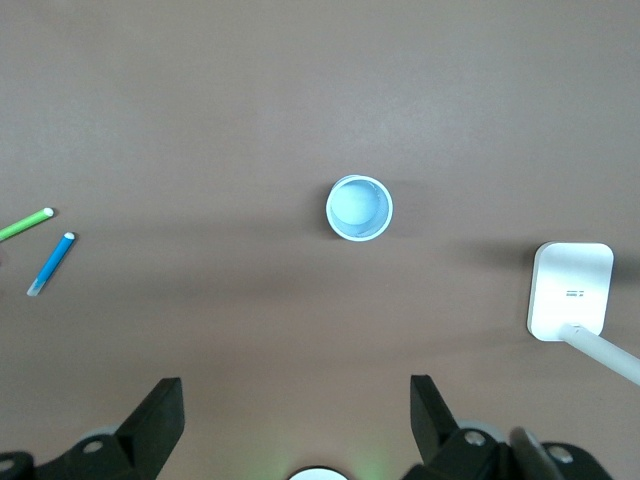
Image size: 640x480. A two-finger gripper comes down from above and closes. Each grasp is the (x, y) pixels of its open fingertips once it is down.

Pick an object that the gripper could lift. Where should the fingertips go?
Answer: [[345, 215], [389, 183]]

